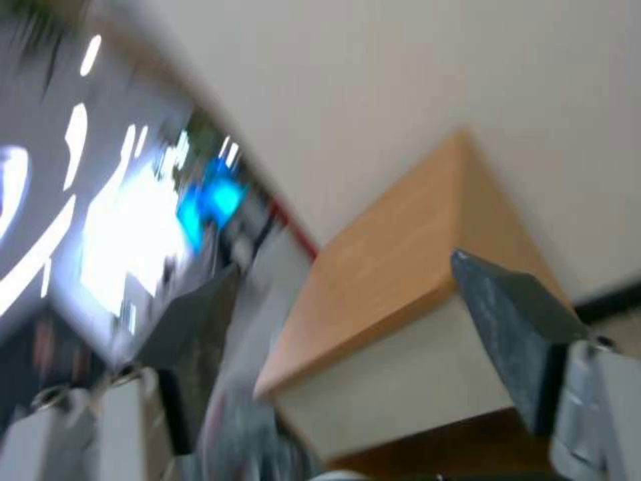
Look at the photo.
**Question:** Estimate how far from the lens pixel [600, 29] is.
**Answer:** The depth is 490 millimeters.

**Question:** What's the distance from my viewpoint to pixel [605, 167]?
**Answer:** It's roughly 560 millimeters from the lens.

**Question:** Compared with pixel [495, 419], is pixel [416, 289] farther from the camera? (Y/N)
**Answer:** N

**Question:** In terms of distance to the camera, which is greater: pixel [254, 53] or pixel [282, 358]?
**Answer:** Pixel [254, 53], by depth.

**Question:** How much distance separates the camera from pixel [343, 119]?
**Answer:** The camera is 704 millimeters from pixel [343, 119].

**Question:** What's the as-the-crow-flies distance from pixel [605, 167] to pixel [416, 289]?
**Answer:** approx 454 millimeters

